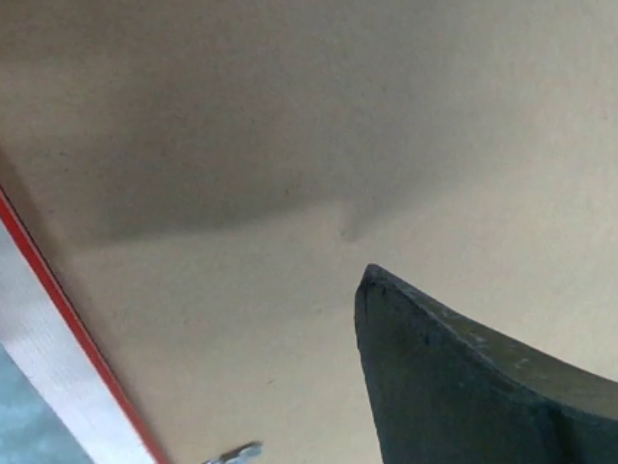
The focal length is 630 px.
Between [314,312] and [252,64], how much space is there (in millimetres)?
86

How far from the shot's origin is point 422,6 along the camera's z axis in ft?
0.436

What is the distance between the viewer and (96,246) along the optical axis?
14.2 cm

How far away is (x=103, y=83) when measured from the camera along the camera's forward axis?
0.116 meters

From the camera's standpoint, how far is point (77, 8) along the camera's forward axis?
0.340 ft

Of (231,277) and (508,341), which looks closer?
(508,341)

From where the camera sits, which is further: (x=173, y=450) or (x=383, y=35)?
(x=173, y=450)

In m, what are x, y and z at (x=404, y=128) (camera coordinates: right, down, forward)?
(0.022, -0.025, 0.154)

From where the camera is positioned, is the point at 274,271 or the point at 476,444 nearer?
the point at 476,444

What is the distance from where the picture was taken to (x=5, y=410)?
0.180 meters

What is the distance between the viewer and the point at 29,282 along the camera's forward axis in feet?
0.429

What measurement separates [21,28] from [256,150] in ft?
0.189

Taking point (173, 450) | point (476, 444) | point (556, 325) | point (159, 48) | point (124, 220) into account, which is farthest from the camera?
point (556, 325)

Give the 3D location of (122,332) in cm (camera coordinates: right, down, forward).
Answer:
(-5.0, 2.7, 16.4)

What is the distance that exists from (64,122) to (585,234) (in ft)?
0.536

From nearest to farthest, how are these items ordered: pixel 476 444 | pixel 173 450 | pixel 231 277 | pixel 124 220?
pixel 476 444 → pixel 124 220 → pixel 231 277 → pixel 173 450

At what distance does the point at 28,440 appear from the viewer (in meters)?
0.194

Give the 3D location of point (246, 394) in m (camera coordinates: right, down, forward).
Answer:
(-0.021, 0.052, 0.204)

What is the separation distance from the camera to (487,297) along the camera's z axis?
21.5 centimetres

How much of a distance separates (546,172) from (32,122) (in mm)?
136

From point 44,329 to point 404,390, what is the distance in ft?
0.270

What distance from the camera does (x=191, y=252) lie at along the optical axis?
154mm
